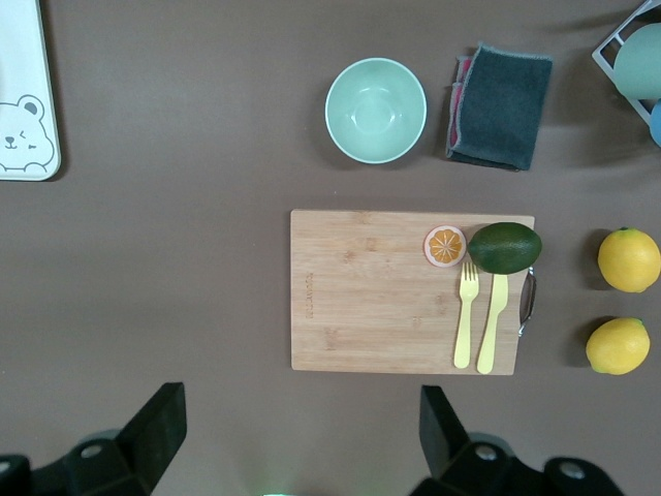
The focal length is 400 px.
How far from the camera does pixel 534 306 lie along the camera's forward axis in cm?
56.9

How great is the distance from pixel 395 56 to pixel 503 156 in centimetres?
18.7

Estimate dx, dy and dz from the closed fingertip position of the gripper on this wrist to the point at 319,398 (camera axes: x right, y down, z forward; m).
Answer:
(-0.010, 0.170, 0.452)

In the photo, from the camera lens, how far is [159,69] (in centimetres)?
51.7

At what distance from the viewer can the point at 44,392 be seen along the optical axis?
62.5 centimetres

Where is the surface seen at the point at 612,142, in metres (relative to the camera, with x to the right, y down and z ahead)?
(0.369, -0.142, 0.521)

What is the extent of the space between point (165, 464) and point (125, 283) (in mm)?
517

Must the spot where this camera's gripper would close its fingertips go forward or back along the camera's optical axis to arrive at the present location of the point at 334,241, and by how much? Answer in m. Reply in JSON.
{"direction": "forward", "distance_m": 0.384}

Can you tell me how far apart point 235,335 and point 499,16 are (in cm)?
55.7

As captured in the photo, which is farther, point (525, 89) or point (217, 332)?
point (217, 332)

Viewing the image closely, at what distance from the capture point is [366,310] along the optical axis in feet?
1.869

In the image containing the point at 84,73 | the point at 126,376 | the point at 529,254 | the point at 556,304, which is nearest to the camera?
the point at 529,254

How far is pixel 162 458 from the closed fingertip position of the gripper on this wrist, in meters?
0.057

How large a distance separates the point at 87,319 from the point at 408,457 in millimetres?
541

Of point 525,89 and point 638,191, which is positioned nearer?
point 525,89

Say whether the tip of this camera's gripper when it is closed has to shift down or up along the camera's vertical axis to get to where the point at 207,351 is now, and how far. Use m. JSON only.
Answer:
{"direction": "down", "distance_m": 0.095}

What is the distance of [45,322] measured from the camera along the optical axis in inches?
23.59

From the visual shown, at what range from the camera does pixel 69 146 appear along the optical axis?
1.776 ft

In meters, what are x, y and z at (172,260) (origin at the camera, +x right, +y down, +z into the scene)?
(-0.230, 0.016, 0.574)

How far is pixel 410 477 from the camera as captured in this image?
2.109 ft

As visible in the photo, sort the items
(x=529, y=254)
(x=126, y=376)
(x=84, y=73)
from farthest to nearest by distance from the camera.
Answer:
(x=126, y=376) > (x=84, y=73) > (x=529, y=254)

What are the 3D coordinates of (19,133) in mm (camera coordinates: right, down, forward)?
(-425, -157, 536)

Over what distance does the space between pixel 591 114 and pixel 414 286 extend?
1.054 feet

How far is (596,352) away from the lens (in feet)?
1.801

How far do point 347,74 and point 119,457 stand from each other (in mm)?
453

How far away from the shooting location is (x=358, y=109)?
508 millimetres

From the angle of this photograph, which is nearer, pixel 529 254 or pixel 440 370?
pixel 529 254
